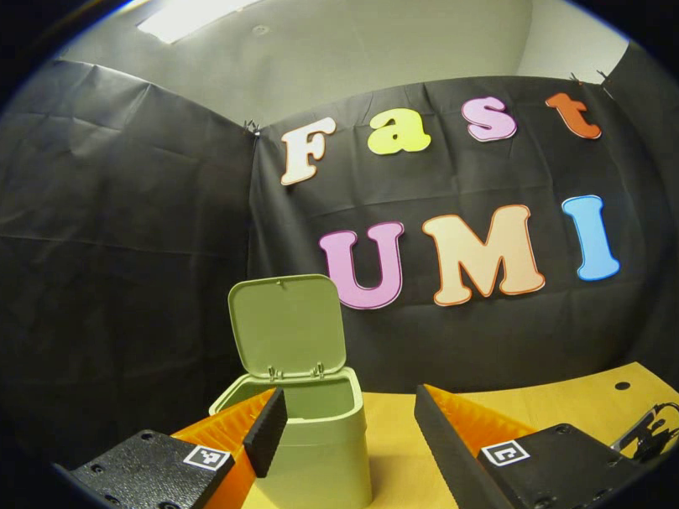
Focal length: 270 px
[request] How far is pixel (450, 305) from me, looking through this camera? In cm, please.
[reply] 69.9cm.
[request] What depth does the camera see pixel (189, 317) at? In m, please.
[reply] 0.693m.
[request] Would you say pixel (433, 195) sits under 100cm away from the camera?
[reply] Yes.
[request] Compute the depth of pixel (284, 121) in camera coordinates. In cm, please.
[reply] 108.6cm.
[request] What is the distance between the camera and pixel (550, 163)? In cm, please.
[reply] 58.4cm.
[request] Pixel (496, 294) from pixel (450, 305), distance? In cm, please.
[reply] 14.0cm.
